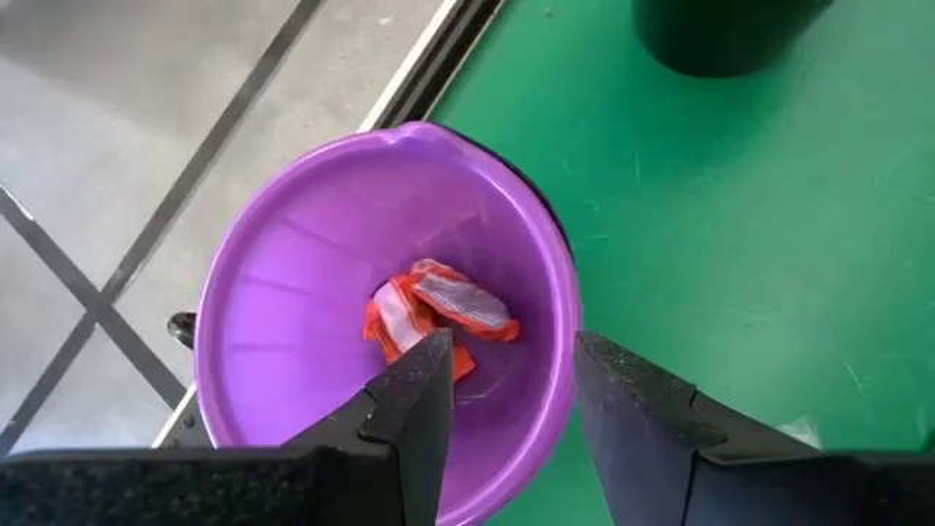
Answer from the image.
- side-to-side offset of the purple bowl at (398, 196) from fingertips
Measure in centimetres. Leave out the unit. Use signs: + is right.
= -4.8
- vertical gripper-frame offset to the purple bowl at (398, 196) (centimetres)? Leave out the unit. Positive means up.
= 0.7
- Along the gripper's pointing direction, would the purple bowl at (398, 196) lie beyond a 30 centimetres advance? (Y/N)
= N.
